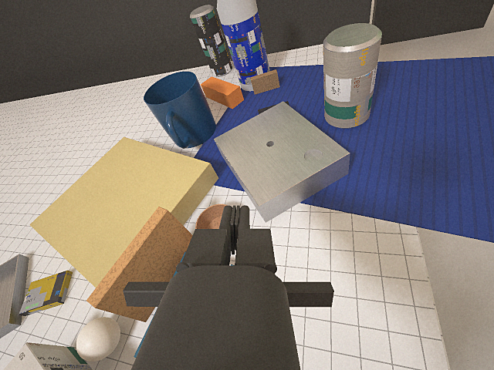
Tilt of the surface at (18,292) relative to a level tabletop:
90°
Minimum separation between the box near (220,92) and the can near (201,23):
5.5 centimetres
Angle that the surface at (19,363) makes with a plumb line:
90°
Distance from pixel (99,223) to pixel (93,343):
15.0 centimetres
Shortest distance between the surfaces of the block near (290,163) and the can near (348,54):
4.1 centimetres
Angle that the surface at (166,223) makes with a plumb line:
0°
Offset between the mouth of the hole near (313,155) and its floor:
0.4 centimetres
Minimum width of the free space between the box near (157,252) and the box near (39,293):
11.9 centimetres
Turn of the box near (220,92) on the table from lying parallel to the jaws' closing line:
47°
